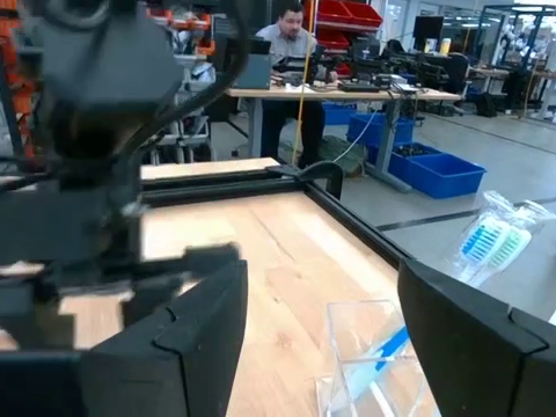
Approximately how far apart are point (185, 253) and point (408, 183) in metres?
3.058

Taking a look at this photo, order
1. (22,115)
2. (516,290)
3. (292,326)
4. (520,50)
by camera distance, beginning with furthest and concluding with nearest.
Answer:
(520,50), (22,115), (516,290), (292,326)

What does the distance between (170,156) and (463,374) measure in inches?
89.26

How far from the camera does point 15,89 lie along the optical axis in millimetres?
2066

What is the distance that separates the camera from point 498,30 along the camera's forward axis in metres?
4.948

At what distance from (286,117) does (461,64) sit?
158.8 centimetres

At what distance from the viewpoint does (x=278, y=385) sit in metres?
0.309

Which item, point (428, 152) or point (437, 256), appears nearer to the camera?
point (437, 256)

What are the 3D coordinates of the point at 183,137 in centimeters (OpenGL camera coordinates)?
(-54.2, 40.9, -216.9)

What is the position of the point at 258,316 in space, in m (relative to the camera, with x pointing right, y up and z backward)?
(-0.019, -0.110, -0.380)

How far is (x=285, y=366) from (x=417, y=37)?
17.357 ft

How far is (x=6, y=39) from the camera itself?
197.7 cm

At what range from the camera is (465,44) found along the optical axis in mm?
5031

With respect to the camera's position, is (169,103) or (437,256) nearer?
(169,103)

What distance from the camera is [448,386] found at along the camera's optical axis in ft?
0.258

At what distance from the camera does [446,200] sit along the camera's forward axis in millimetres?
2857

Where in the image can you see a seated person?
(287, 28)

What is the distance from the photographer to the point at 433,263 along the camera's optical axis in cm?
204.8
